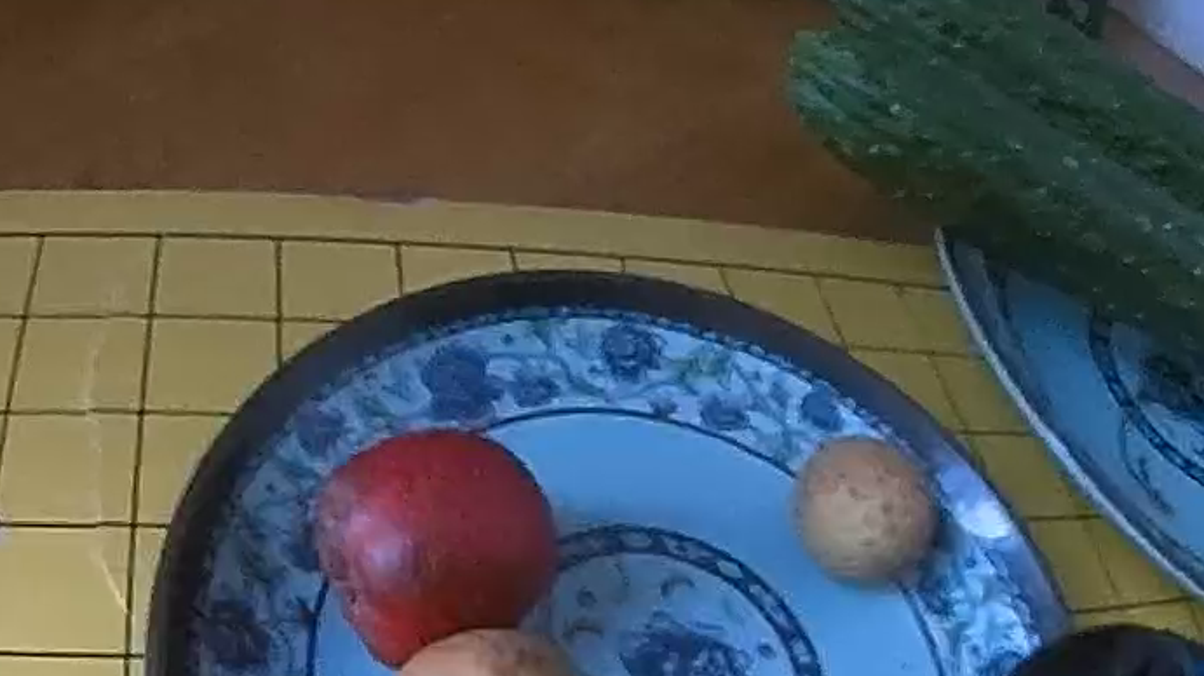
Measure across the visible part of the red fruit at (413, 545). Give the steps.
Real size ≈ 3.1 cm
Opposite edges: (326, 575), (545, 500)
Apparent size = √((545 - 326)² + (575 - 500)²) = 231 px
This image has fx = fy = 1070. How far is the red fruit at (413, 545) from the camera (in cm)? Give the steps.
Depth = focal length × real size / apparent size = 1070 × 3.1 / 231 = 14.4 cm
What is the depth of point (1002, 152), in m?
0.193
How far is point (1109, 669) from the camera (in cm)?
11.3
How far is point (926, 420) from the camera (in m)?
0.184
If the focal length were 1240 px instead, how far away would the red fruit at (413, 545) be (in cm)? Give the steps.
Depth = focal length × real size / apparent size = 1240 × 3.1 / 231 = 16.6 cm
